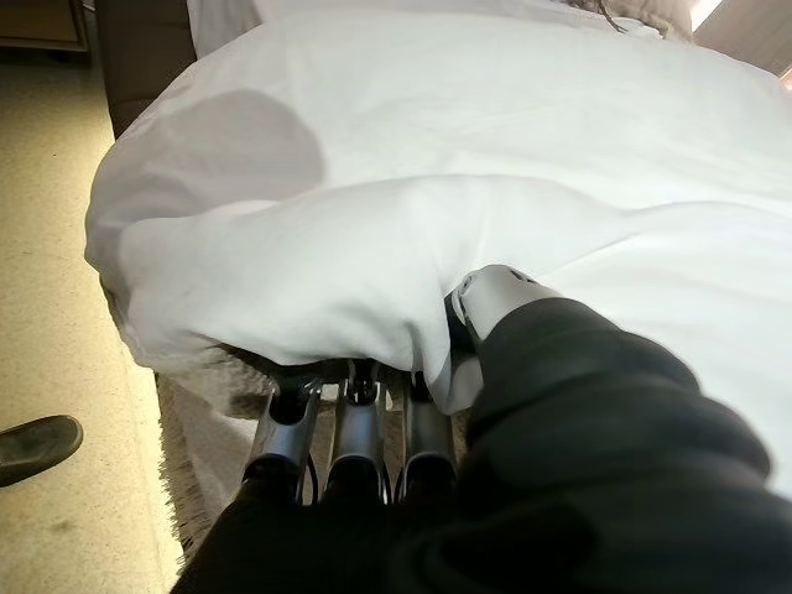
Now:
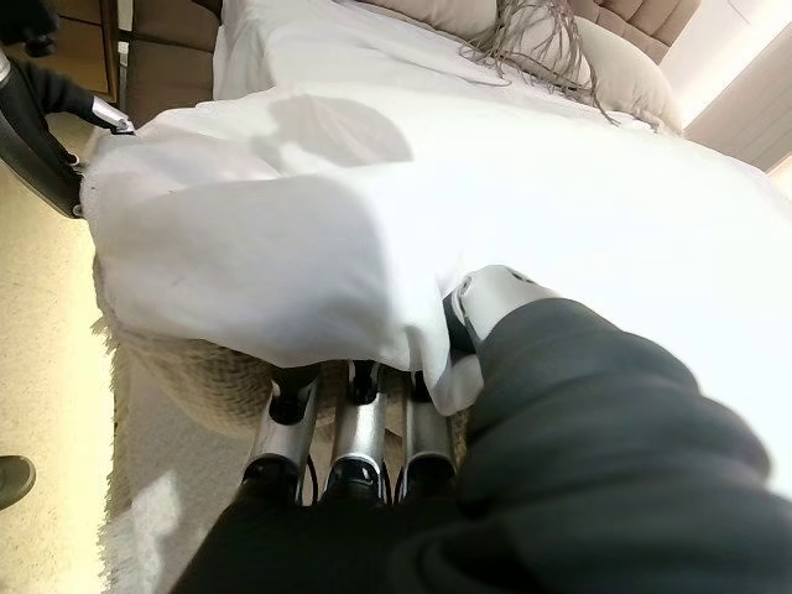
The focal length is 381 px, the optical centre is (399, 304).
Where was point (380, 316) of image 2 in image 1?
moved
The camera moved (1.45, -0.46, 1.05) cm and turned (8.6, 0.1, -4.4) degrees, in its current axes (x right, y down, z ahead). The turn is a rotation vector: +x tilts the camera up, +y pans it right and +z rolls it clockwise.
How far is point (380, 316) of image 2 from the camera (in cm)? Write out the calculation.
Match in image 1: it moved, so can't triangulate
Depth ≈ 8.6 cm
